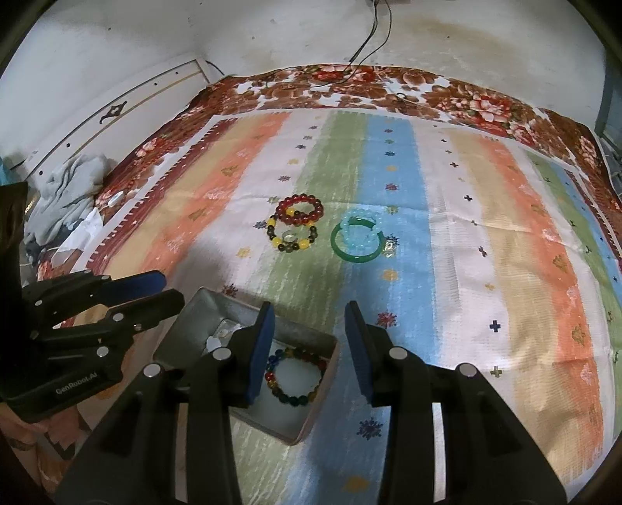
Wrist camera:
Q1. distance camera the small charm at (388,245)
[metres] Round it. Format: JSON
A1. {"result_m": 0.31}

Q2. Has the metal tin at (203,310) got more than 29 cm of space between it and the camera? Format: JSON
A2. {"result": false}

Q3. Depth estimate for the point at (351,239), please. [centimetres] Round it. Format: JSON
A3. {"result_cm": 32}

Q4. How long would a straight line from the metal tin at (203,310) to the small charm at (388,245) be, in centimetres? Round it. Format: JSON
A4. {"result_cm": 24}

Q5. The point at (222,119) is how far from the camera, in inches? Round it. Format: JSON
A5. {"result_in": 27}

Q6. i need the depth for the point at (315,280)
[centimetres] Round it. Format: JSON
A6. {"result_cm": 29}

